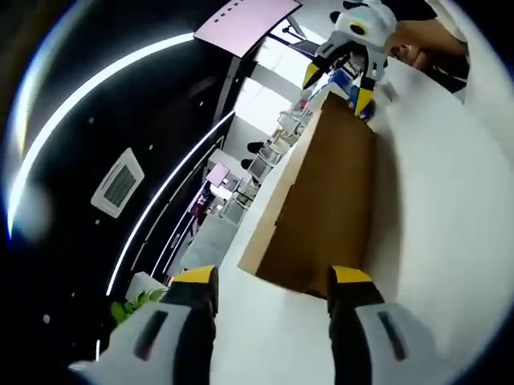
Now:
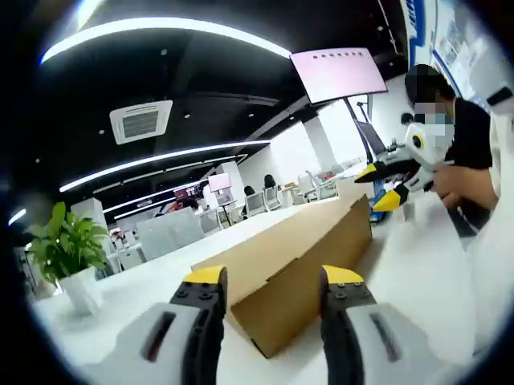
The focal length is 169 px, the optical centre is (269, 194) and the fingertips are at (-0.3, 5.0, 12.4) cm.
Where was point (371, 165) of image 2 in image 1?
[311, 65]
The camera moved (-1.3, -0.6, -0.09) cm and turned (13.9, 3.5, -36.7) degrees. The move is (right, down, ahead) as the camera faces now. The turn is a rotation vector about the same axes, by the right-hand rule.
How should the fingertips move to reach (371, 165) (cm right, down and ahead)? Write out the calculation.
In image 1: (311, 65)
Lens distortion: too large to triangulate
Estimated depth ~ 27.4 cm
Right of the camera ~ 19.1 cm
Down from the camera ~ -5.5 cm
From the fingertips = (right, down, depth) - fingertips = (19.1, -5.5, 27.4) - (-0.3, 5.0, 12.4) = (19.4, -10.5, 15.0) cm
Would closing now pinch that exact spot? no
